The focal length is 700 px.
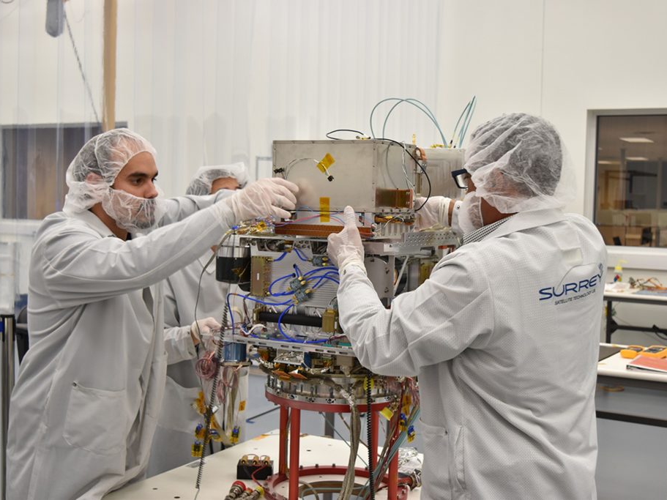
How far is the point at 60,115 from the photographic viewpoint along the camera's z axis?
282cm

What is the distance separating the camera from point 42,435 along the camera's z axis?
6.13ft

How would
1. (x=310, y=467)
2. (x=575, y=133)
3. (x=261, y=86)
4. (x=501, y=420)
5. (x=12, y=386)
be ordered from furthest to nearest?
(x=575, y=133), (x=261, y=86), (x=12, y=386), (x=310, y=467), (x=501, y=420)

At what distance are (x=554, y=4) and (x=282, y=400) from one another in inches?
216

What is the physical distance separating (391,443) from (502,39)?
5.31 m

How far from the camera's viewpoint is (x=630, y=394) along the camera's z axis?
543 cm

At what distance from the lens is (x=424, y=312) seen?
1.40m

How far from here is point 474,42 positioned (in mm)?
6391

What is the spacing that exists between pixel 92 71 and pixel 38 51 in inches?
9.2

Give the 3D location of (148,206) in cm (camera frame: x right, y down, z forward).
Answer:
(-55, -13, 210)

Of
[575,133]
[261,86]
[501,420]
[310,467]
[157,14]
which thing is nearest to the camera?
[501,420]

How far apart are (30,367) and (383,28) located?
349 cm

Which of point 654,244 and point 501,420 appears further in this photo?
point 654,244

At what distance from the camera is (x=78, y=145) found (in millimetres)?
2883

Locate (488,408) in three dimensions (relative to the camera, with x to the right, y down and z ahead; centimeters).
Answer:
(31, 32, 141)

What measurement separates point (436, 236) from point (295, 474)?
851mm

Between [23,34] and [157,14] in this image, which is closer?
[23,34]

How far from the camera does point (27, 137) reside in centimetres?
274

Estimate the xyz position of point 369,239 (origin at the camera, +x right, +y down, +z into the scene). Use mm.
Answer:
(87, -25, 1698)

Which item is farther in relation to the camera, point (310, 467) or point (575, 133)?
point (575, 133)

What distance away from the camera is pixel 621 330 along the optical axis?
6.13m

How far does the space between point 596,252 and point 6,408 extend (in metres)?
2.04

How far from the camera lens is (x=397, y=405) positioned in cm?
172
